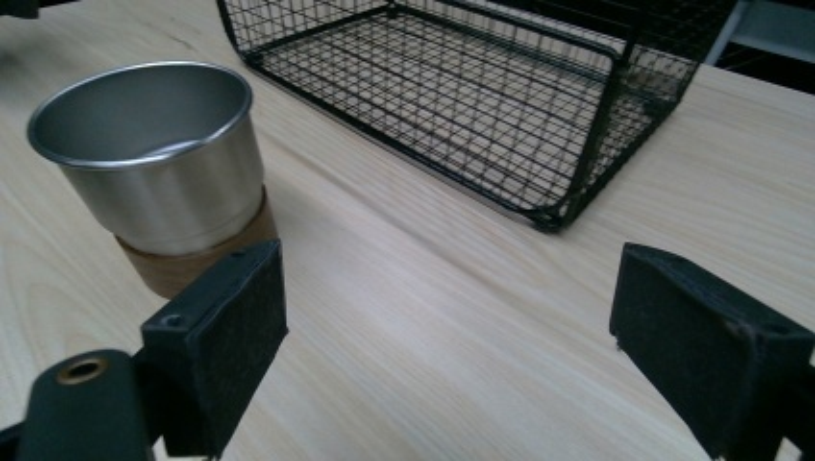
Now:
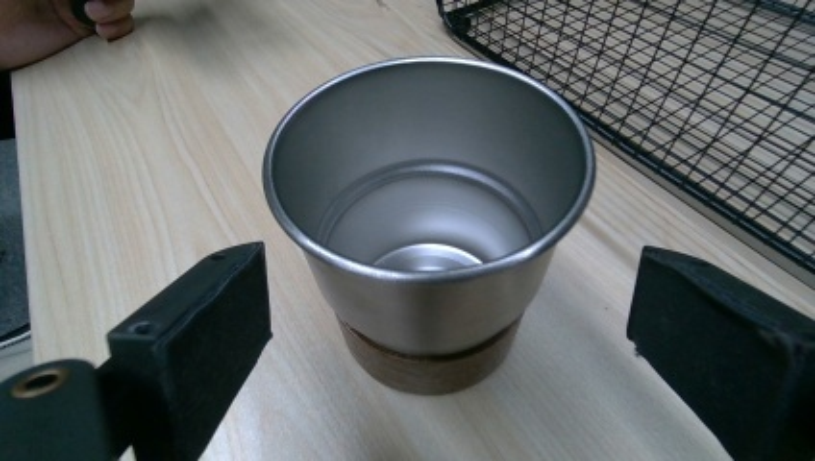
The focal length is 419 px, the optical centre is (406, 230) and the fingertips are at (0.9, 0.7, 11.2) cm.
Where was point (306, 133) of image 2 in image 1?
[72, 114]
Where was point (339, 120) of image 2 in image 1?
[102, 107]
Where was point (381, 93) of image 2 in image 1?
[137, 87]
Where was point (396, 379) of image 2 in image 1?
[172, 286]
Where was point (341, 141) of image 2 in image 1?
[110, 123]
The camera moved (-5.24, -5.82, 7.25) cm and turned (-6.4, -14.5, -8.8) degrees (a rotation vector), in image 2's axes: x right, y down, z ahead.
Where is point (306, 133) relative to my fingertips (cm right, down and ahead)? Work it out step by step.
In image 1: (72, 114)
Lens distortion: small
Corrected for the turn = (72, 114) rotated by (6.4, 14.5, 8.8) degrees = (231, 45)
Disparity in y = 45 − 133 = -88 px
Pixels from centre = 45 − 230 = -185 px
Depth = (focal length × move down − pixels from centre × move ahead) ÷ disparity = (419 × (-5.82) − (-185) × 7.25) ÷ (-88) = (-2438.58 − (-1341.25)) ÷ (-88) = -1097.33 ÷ (-88) = 12.5 cm
Right of the camera = (x − centre x) × depth ÷ focal length = (306 − 406) × 12.5 ÷ 419 = -3.0 cm
Down from the camera = (y − centre y) × depth ÷ focal length = (133 − 230) × 12.5 ÷ 419 = -2.9 cm
From the fingertips = (right, down, depth) − fingertips = (-3.0, -2.9, 12.5) − (0.9, 0.7, 11.2) = (-3.9, -3.6, 1.3) cm
Would closing now pinch that exact spot? no
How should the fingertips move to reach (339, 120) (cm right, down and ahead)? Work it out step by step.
In image 1: (102, 107)
Lens distortion: small
Corrected for the turn = (102, 107) rotated by (6.4, 14.5, 8.8) degrees = (255, 40)
Disparity in x = 255 − 339 = -84 px
Pixels from centre = 255 − 406 = -151 px
Depth = (focal length × move right − pixels from centre × move ahead) ÷ disparity = (419 × (-5.24) − (-151) × 7.25) ÷ (-84) = (-2195.56 − (-1094.75)) ÷ (-84) = -1100.81 ÷ (-84) = 13.1 cm
Right of the camera = (x − centre x) × depth ÷ focal length = (339 − 406) × 13.1 ÷ 419 = -2.1 cm
Down from the camera = (y − centre y) × depth ÷ focal length = (120 − 230) × 13.1 ÷ 419 = -3.4 cm
From the fingertips = (right, down, depth) − fingertips = (-2.1, -3.4, 13.1) − (0.9, 0.7, 11.2) = (-3.0, -4.1, 1.9) cm
Would closing now pinch that exact spot? no
